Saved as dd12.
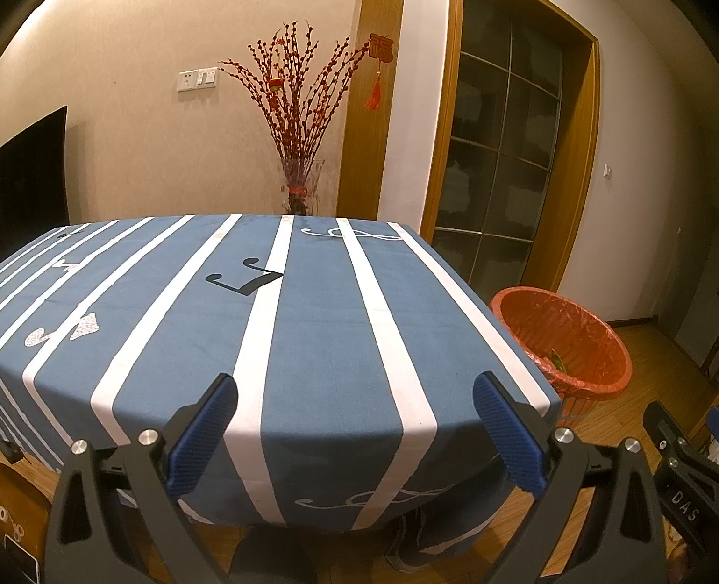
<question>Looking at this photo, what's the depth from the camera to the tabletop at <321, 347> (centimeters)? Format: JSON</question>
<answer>{"result_cm": 26.6}</answer>
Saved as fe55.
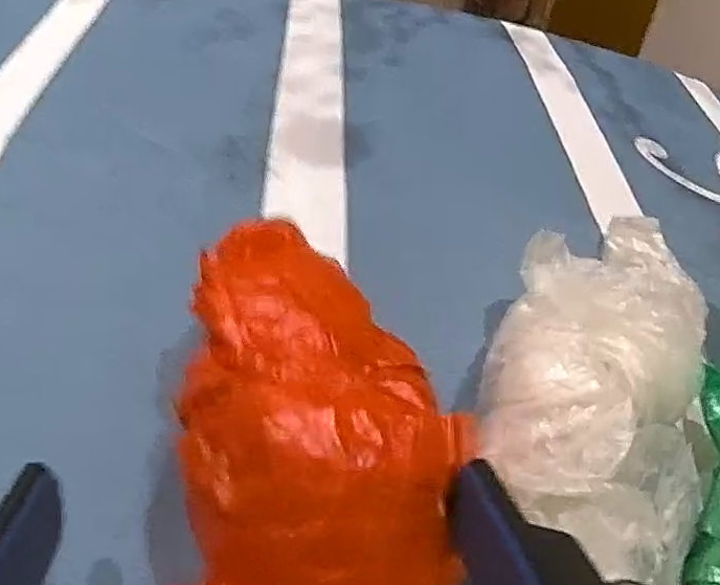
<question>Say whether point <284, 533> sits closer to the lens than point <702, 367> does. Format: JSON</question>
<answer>{"result": true}</answer>
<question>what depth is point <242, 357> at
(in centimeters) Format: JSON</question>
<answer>{"result_cm": 12.5}</answer>
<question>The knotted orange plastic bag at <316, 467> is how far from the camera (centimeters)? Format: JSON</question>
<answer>{"result_cm": 10.6}</answer>
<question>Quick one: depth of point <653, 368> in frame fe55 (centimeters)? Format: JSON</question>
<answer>{"result_cm": 15.4}</answer>
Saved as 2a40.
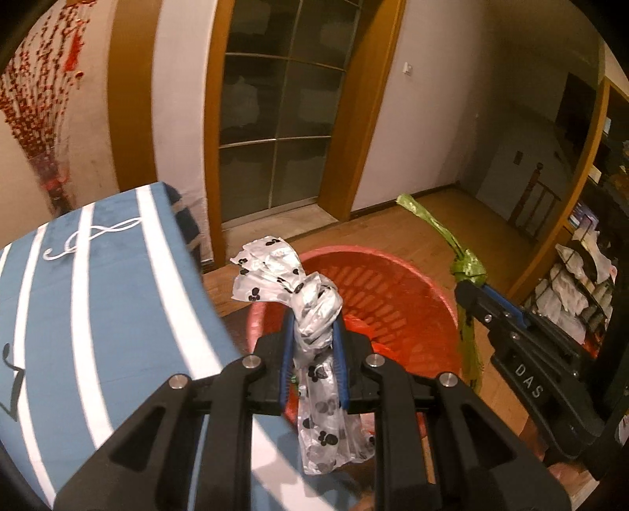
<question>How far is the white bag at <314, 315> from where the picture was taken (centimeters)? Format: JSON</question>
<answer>{"result_cm": 10.7}</answer>
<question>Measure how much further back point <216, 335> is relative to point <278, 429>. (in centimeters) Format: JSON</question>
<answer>{"result_cm": 5.4}</answer>
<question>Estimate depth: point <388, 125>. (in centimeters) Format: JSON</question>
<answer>{"result_cm": 141.0}</answer>
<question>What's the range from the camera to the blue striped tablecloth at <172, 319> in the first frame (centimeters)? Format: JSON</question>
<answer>{"result_cm": 26.4}</answer>
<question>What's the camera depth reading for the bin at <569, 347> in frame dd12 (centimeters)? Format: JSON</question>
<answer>{"result_cm": 46.2}</answer>
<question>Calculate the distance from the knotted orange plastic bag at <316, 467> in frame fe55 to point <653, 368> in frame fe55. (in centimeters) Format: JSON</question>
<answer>{"result_cm": 9.7}</answer>
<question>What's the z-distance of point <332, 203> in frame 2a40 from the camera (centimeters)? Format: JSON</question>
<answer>{"result_cm": 177.2}</answer>
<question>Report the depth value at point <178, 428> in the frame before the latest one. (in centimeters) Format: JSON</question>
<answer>{"result_cm": 15.4}</answer>
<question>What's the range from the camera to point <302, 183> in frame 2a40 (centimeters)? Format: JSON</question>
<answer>{"result_cm": 168.4}</answer>
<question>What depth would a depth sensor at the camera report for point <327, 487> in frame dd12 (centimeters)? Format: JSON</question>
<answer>{"result_cm": 21.1}</answer>
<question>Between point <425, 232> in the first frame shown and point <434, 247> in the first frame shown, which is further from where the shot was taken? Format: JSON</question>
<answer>{"result": "point <434, 247> in the first frame shown"}</answer>
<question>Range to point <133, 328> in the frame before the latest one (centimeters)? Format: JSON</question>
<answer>{"result_cm": 17.1}</answer>
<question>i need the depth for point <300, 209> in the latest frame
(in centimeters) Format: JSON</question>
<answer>{"result_cm": 181.4}</answer>
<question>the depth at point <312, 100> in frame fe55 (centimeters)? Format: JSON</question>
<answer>{"result_cm": 26.7}</answer>
